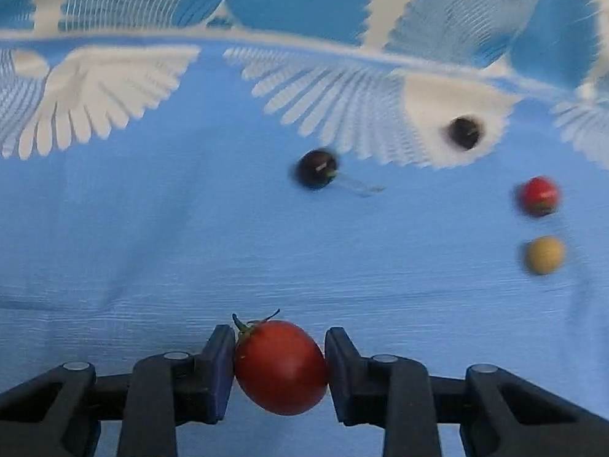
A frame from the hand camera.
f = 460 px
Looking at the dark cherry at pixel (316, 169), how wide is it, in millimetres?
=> I'd estimate 28 millimetres.
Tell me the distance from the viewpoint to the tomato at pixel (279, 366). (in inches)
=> Maybe 4.9 inches.
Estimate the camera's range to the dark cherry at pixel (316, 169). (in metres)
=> Somewhere near 0.294 metres.
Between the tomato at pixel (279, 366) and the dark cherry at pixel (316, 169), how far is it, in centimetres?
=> Looks like 18.6 centimetres.
